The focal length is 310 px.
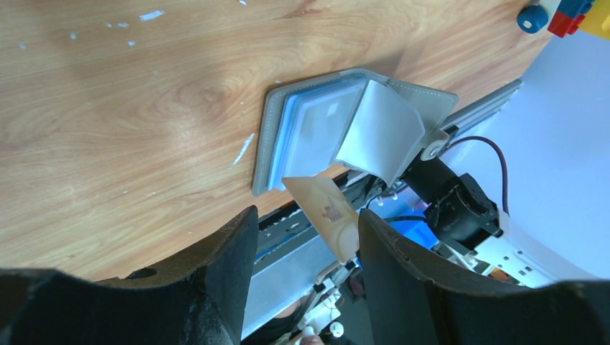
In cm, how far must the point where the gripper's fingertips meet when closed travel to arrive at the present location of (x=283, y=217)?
20.8

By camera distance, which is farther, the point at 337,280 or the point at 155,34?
the point at 337,280

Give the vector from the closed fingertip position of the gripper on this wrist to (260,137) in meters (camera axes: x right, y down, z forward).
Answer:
(-0.032, -0.043, 0.057)

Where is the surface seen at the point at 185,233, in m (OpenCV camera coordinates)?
(-0.098, 0.045, 0.243)

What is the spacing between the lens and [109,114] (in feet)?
0.439

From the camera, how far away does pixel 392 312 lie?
0.285ft

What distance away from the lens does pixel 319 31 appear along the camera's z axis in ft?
0.570

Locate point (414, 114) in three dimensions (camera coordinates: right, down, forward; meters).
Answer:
(0.075, -0.044, 0.225)

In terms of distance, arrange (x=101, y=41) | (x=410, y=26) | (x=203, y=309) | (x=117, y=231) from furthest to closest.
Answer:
(x=410, y=26)
(x=117, y=231)
(x=101, y=41)
(x=203, y=309)

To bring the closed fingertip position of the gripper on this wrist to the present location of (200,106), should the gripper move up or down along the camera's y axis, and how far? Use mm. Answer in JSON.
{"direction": "up", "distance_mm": 54}

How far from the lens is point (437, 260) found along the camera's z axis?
0.085 meters

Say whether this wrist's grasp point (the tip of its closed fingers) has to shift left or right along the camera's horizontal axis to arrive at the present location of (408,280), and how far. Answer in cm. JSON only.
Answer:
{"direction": "right", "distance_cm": 2.5}

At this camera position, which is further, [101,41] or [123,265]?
[123,265]

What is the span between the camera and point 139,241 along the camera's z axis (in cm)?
21.4

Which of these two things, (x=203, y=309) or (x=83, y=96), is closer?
(x=203, y=309)

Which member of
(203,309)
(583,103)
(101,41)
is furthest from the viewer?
(583,103)

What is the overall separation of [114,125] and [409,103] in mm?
185

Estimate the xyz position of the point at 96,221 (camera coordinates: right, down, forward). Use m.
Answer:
(-0.122, 0.026, 0.175)

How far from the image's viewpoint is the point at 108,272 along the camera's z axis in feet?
0.720

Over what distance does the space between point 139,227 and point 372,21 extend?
20.0 cm

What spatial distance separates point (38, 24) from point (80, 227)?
0.114 m

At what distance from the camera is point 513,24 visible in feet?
1.128

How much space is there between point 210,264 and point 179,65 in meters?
0.098

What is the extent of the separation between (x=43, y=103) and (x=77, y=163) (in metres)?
0.035

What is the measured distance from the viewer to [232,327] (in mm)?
97

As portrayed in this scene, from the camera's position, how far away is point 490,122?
679 mm

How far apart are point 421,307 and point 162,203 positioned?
0.179 metres
